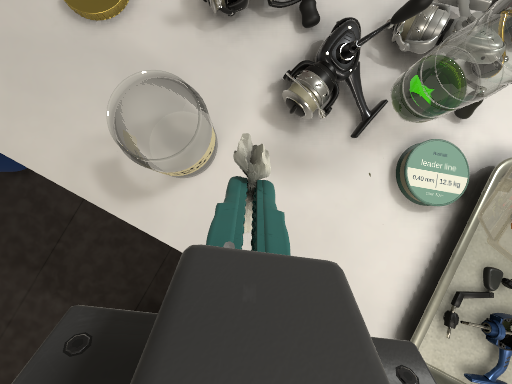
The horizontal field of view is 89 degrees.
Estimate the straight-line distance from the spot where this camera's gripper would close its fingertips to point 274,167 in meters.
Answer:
0.181

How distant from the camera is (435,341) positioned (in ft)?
1.146

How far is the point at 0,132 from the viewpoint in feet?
1.064

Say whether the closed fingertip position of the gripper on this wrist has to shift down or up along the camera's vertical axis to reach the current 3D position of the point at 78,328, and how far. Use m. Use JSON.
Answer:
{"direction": "down", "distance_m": 0.029}

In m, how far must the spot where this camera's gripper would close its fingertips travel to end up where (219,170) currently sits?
0.179

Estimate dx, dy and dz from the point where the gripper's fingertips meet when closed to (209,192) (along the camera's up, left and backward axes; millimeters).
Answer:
(-2, 57, -170)

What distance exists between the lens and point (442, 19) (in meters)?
0.307

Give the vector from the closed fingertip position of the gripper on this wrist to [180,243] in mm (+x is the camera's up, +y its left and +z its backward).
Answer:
(-67, 93, -166)

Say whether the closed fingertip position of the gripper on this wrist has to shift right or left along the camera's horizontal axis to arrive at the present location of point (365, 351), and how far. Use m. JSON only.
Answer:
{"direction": "right", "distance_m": 0.018}

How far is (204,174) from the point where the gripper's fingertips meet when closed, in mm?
183

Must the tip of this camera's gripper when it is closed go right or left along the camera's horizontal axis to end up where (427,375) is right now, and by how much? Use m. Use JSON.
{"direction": "right", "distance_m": 0.040}

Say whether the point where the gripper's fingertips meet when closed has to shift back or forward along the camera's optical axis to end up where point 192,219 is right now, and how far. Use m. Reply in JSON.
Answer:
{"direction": "forward", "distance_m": 0.168}

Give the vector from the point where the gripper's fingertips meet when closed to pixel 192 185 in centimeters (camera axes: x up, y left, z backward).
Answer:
(0.7, 7.8, -16.9)

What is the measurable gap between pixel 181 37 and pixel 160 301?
3.299 ft

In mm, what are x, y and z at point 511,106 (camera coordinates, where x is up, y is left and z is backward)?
(121, -361, -369)

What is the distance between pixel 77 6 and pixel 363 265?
489mm

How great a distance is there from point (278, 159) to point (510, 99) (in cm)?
34.2

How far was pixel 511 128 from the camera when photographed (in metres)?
0.368

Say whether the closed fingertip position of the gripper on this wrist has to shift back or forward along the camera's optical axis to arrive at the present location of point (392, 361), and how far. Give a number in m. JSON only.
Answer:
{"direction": "back", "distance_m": 0.111}

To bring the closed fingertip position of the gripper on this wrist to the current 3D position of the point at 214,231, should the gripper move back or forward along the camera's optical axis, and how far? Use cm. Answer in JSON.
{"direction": "back", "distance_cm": 6.1}
